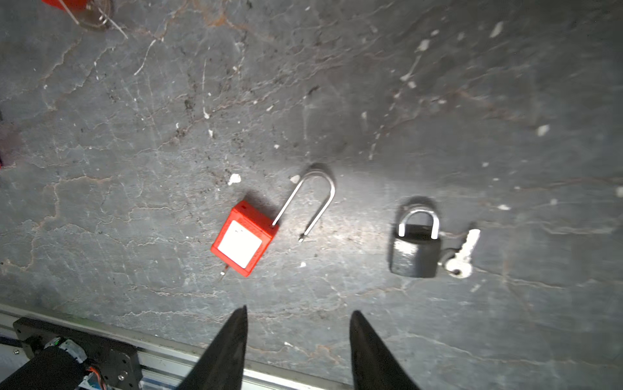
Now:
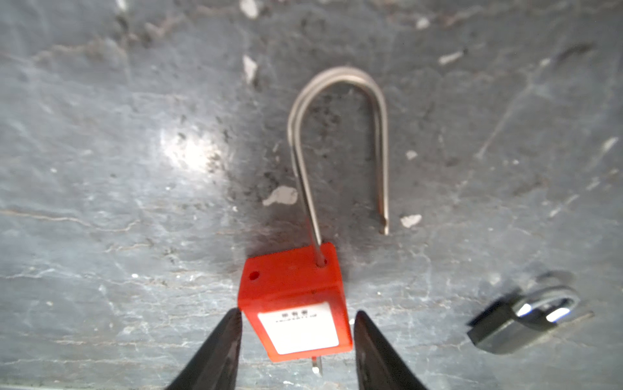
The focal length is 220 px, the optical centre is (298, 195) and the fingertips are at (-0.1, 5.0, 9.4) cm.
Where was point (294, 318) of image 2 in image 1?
[242, 235]
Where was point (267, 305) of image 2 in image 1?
[241, 219]
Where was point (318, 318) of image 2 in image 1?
[250, 245]
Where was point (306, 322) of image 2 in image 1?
[244, 242]
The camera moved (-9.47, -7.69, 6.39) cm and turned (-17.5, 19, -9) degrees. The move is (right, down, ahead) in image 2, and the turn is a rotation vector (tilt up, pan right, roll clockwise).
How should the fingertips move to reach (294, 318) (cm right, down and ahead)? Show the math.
In image 1: (242, 235)
Lens distortion: small
Corrected for the turn = (242, 235) rotated by (17.5, -19, 9) degrees = (153, 151)
Shift in y = 151 - 318 = -167 px
Pixels from centre = 151 - 195 = -44 px
Depth = (focal length * move down - pixels from centre * move ahead) / shift = (220 * (-7.69) - (-44) * 6.39) / (-167) = (-1691.8 - (-281.16)) / (-167) = -1410.64 / (-167) = 8.4 cm
Right of the camera: about -0.1 cm
Down from the camera: about 4.4 cm
From the fingertips = (right, down, depth) - fingertips = (-0.1, 4.4, 8.4) - (-0.1, 5.0, 9.4) = (0.0, -0.6, -1.0) cm
Between the fingers? yes
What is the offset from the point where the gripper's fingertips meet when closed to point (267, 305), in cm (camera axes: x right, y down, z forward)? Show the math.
In image 1: (241, 219)
Lens distortion: small
Corrected for the turn = (241, 219) rotated by (17.5, -19, 9) degrees = (152, 131)
Shift in y = 131 - 305 = -174 px
Pixels from centre = 131 - 195 = -64 px
Depth = (focal length * move down - pixels from centre * move ahead) / shift = (220 * (-7.69) - (-64) * 6.39) / (-174) = (-1691.8 - (-408.96)) / (-174) = -1282.84 / (-174) = 7.4 cm
Right of the camera: about -1.0 cm
Down from the camera: about 3.5 cm
From the fingertips = (right, down, depth) - fingertips = (-1.0, 3.5, 7.4) - (-0.1, 5.0, 9.4) = (-0.9, -1.5, -2.0) cm
Between the fingers? no
